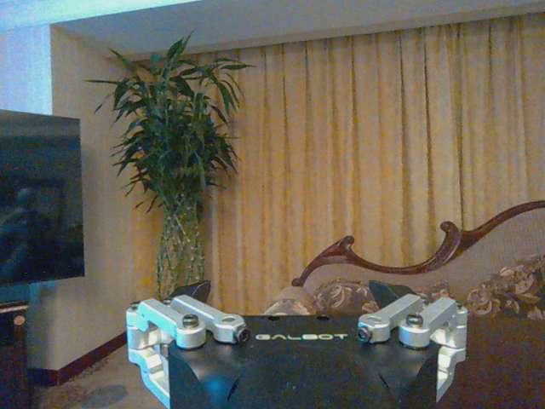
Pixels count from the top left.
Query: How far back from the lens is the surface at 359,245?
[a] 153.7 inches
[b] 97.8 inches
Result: b
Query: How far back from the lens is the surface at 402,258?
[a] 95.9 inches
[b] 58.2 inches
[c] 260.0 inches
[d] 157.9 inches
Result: a
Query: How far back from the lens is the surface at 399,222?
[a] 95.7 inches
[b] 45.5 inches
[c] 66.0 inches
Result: a
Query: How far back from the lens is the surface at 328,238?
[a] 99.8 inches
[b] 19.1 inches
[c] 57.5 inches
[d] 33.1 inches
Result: a
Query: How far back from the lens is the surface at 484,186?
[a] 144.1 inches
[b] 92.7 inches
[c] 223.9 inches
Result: b
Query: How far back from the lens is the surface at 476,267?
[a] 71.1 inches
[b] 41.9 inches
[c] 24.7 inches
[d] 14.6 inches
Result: a
